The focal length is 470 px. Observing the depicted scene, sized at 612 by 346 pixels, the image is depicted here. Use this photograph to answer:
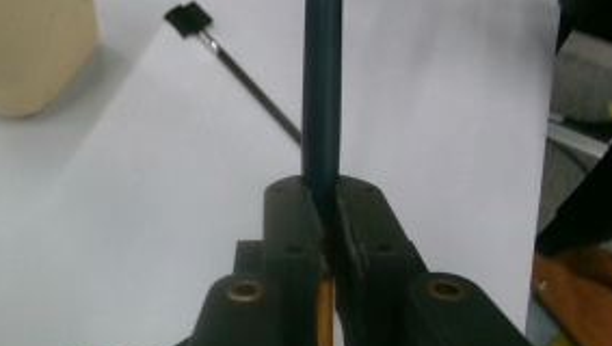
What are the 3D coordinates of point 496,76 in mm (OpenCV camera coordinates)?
(140, -71, 358)

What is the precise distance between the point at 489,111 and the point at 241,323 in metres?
0.314

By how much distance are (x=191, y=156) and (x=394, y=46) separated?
0.579 ft

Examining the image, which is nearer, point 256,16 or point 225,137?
point 225,137

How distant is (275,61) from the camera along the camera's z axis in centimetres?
31.6

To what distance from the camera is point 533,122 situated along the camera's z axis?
343 mm

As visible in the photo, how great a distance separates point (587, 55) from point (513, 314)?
1534mm

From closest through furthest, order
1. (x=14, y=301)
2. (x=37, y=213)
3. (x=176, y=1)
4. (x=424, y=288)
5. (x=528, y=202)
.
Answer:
(x=424, y=288), (x=14, y=301), (x=37, y=213), (x=528, y=202), (x=176, y=1)

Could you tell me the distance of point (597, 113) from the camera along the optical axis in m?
1.401

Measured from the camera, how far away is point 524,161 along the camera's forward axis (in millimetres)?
321

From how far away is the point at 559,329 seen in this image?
328 mm

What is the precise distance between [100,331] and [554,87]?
1.490 m

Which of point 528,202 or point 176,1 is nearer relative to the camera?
point 528,202

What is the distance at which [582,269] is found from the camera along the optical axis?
0.411 meters

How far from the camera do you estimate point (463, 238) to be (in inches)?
10.93

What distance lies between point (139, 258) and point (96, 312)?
1.26 inches

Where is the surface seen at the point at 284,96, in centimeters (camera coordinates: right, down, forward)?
(-1.4, -4.9, 30.2)

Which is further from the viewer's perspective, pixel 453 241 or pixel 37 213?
pixel 453 241

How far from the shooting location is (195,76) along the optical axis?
29.4cm

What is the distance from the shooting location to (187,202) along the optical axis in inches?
9.79

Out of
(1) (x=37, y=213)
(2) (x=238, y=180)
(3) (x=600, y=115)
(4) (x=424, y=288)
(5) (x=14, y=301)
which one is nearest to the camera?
(4) (x=424, y=288)

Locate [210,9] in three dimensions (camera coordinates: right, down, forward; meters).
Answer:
(-0.067, -0.114, 0.327)

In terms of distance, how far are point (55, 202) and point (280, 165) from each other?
122mm
